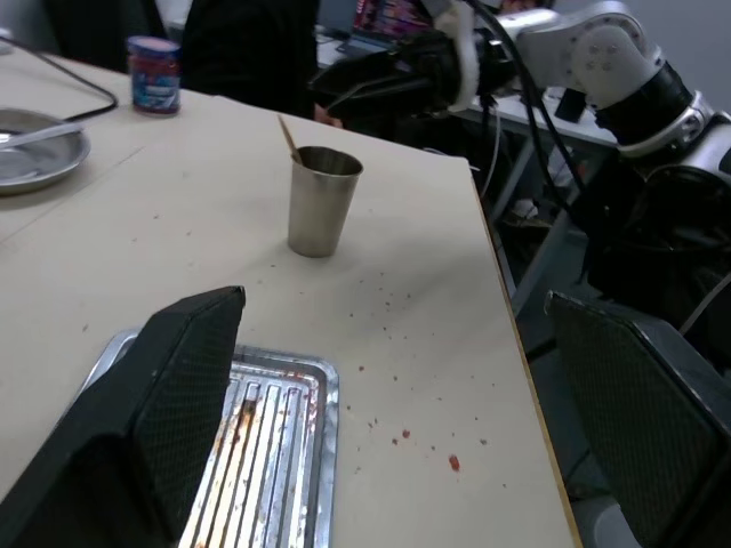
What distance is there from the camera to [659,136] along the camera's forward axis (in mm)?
346

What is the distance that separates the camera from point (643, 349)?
0.233ft

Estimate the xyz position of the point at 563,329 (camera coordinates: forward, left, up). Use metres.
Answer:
(0.097, -0.043, -0.011)

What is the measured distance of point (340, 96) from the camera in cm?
33.2

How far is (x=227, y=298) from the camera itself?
3.70 inches

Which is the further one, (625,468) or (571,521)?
(571,521)

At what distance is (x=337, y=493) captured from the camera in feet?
0.809

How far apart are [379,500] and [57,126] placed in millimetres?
486

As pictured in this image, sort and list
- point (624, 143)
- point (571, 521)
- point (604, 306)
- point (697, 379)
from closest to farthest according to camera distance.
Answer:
1. point (697, 379)
2. point (604, 306)
3. point (571, 521)
4. point (624, 143)

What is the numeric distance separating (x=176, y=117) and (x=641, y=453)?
0.714 meters

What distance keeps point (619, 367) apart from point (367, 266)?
37.0 centimetres

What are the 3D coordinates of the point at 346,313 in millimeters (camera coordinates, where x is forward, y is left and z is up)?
(378, 13, -31)

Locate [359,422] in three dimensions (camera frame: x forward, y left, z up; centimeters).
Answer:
(29.0, 0.2, -9.4)

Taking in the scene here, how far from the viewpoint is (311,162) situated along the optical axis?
0.429m

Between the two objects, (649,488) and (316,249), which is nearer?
(649,488)

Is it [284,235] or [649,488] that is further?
[284,235]

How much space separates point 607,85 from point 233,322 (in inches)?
13.88

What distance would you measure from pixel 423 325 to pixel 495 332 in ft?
0.219

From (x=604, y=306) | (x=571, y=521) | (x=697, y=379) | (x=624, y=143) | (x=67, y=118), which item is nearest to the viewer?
(x=697, y=379)

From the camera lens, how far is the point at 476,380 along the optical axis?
34.8 cm

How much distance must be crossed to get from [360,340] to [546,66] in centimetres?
25.3

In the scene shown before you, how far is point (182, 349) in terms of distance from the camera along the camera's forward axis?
2.71 inches

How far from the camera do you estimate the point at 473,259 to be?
1.623ft
